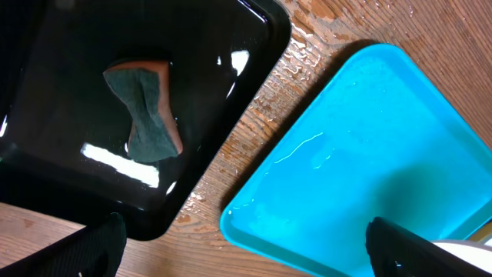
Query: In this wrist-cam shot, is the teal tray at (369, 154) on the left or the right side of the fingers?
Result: right
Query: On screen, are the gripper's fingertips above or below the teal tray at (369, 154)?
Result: below
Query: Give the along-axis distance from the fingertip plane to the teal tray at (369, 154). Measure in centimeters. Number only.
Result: 21.2
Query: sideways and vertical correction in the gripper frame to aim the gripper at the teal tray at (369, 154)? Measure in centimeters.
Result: 15.9 right; 8.8 down
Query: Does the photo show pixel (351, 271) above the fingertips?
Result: no
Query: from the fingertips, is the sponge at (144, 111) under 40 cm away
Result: yes
